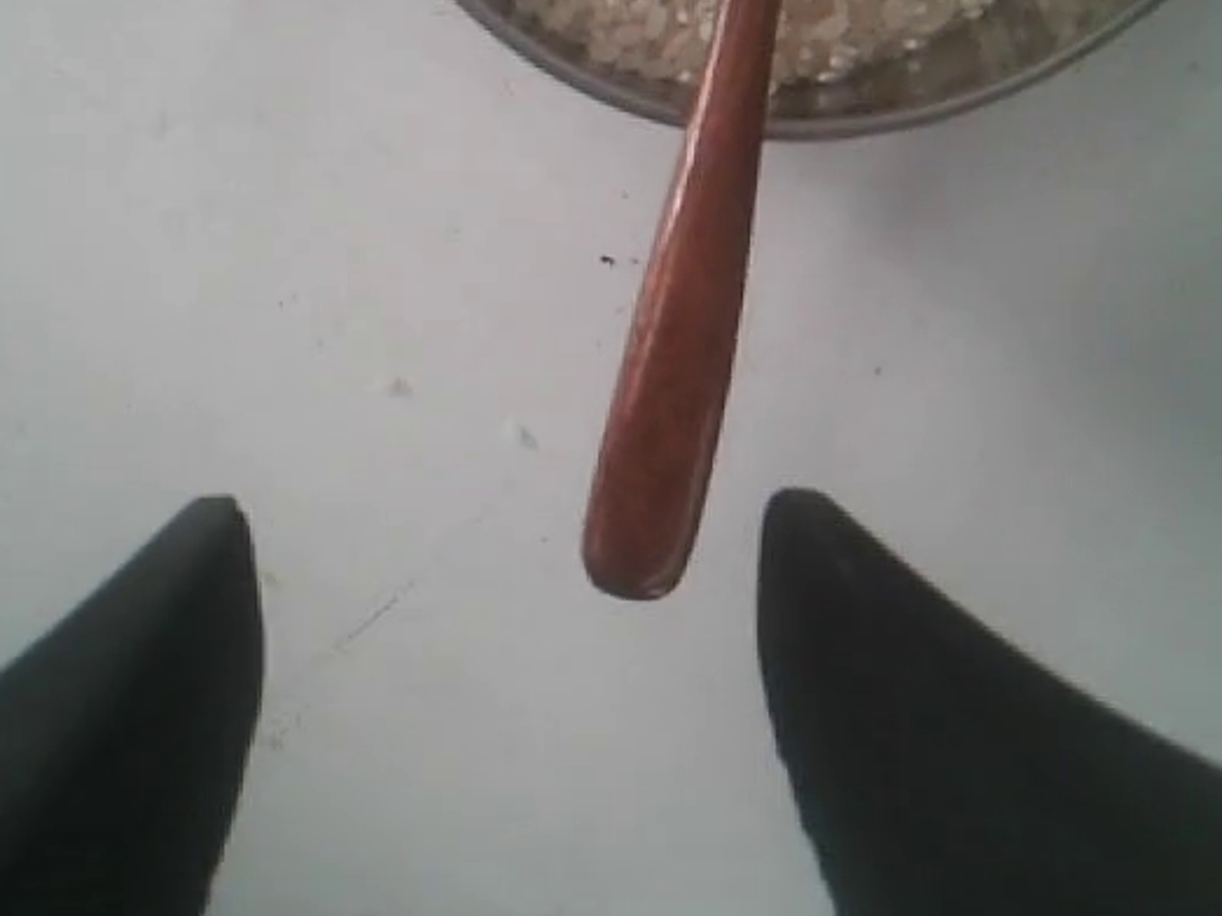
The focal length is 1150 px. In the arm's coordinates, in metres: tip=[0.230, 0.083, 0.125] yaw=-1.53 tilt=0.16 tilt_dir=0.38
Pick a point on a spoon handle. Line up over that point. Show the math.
Spoon handle: pixel (662, 433)
Going straight down, the gripper lands at: (524, 371)
Offset right in the picture ≈ 0.019 m
Offset up in the picture ≈ 0.013 m (measured parallel to the ground, though from here the point appears below the landing spot)
Picture right, in the arm's axes = (cos(yaw), sin(yaw)) = (cos(-1.53), sin(-1.53)) = (0.041, -0.999)
Picture up, in the arm's axes = (-sin(yaw), cos(yaw)) = (0.999, 0.041)
Move = offset right × picture right + offset up × picture up = 0.019 × (0.041, -0.999) + 0.013 × (0.999, 0.041) = (0.014, -0.018) m
Target = tip + move = (0.230, 0.083) + (0.014, -0.018) = (0.244, 0.065) m
Length of the move = √(0.014² + (-0.018)²) = 0.023 m
Lined up already (within 0.02 m)? 0.023 ≥ 0.02, so no
